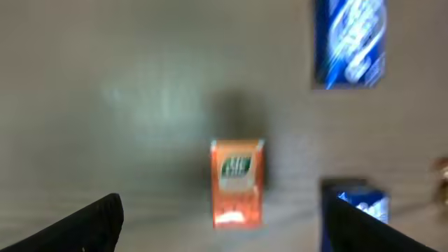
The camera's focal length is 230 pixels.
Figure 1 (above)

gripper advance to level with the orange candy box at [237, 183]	0.053 m
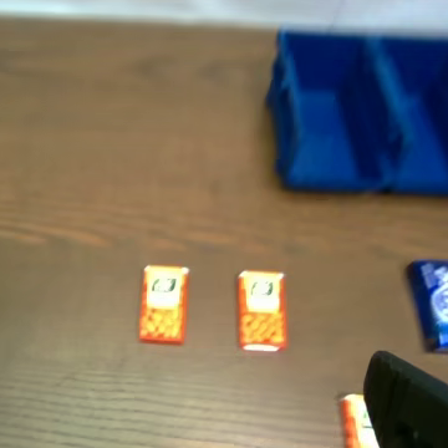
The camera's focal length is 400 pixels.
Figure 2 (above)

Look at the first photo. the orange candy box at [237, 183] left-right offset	Right 0.009 m
